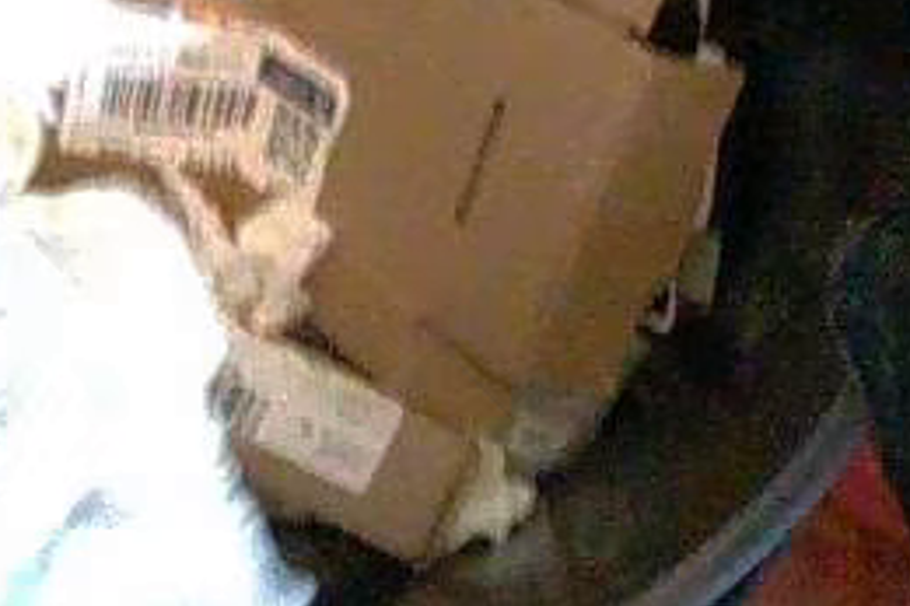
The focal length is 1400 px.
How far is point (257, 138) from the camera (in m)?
0.456
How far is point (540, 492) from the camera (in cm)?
41.1
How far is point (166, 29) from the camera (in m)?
0.433
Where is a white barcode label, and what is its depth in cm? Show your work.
Position in the image: (292, 404)
Edge pixels: (283, 458), (325, 362)
Size in the image = √((325 − 283)² + (458 − 362)²) = 105 px
Real size ≈ 3.0 cm
Distance from the camera = focal length × real size ÷ size in the image = 1400 × 3.0 ÷ 105 = 40.0 cm
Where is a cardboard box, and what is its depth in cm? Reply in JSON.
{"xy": [519, 173], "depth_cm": 38.5}
